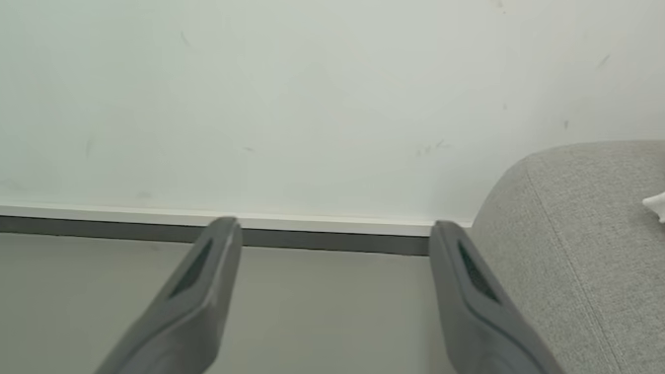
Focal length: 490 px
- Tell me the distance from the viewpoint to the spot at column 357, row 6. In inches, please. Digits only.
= 26.0
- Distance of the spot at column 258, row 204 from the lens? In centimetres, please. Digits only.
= 84.5
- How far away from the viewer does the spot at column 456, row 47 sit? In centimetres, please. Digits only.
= 67.1
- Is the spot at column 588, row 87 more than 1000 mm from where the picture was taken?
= no
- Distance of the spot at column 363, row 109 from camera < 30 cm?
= no
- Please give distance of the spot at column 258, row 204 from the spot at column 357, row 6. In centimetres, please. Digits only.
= 36.8
